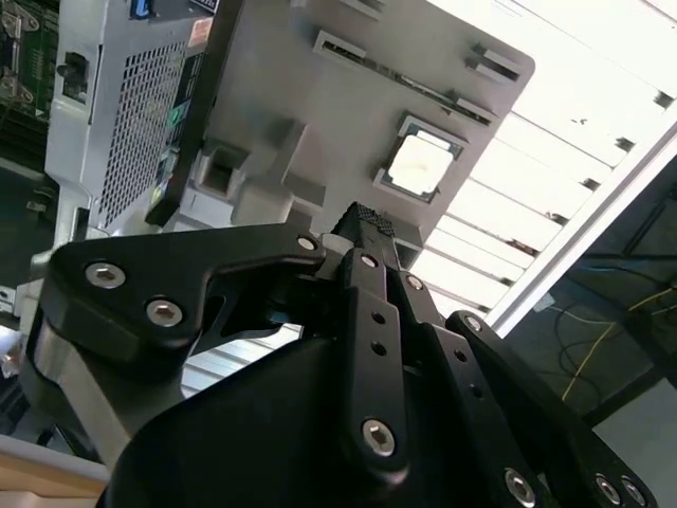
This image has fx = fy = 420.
(1) How far away does the cpu at pixel [422, 165] sit from the point where this was shot?
Solution: 34.2cm
(2) Depth estimate for the holder at pixel [318, 118], please.
Solution: 34.1cm
(3) How far from the holder at pixel [318, 118] is the computer case at pixel [128, 106]?
Solution: 15.6cm
(4) From the camera, how far is the computer case at pixel [128, 106]?
Solution: 22.2cm
